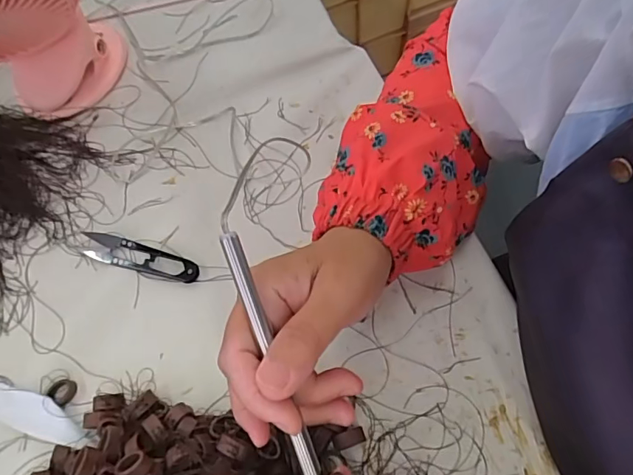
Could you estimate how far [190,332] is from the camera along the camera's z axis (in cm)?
36.2

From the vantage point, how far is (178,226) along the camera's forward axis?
39.2 cm

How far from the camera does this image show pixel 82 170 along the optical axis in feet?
1.371

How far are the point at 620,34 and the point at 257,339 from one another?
0.215 m

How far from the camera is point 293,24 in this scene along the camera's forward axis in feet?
1.542

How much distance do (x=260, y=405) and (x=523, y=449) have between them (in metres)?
0.190

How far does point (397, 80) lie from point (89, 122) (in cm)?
27.1

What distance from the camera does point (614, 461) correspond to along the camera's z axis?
0.811ft

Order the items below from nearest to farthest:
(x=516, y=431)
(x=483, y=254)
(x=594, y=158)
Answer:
(x=594, y=158) < (x=516, y=431) < (x=483, y=254)

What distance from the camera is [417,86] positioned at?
349 millimetres

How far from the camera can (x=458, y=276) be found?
1.166ft

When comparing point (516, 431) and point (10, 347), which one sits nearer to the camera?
point (516, 431)

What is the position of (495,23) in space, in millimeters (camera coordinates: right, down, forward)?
(114, -137, 309)

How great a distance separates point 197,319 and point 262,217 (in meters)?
0.095

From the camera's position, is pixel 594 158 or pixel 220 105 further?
pixel 220 105

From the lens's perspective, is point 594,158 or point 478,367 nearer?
point 594,158

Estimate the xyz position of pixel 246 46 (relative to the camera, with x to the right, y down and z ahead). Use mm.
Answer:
(-67, -182, 461)

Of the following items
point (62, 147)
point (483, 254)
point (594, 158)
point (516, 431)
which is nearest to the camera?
point (594, 158)

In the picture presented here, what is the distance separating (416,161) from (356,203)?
1.77 inches

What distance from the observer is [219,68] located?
45.1cm

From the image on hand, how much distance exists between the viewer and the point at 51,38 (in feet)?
1.379

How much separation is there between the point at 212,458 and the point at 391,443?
0.114 meters

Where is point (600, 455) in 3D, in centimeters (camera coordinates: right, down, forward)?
(15.0, 11.5, 25.5)
